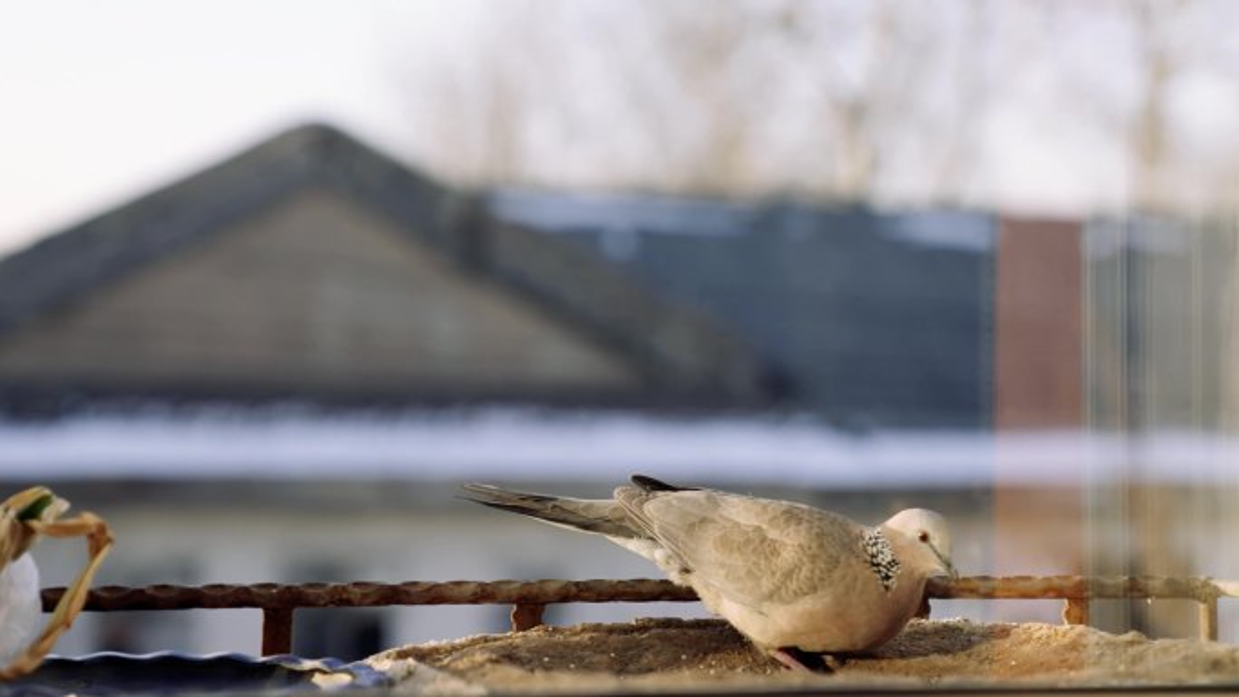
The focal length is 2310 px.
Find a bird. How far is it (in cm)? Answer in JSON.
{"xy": [767, 562], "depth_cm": 133.5}
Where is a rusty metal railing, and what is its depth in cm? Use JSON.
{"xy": [551, 594], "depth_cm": 132.9}
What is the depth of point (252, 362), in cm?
197.7
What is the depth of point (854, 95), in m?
1.920
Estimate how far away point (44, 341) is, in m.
1.938
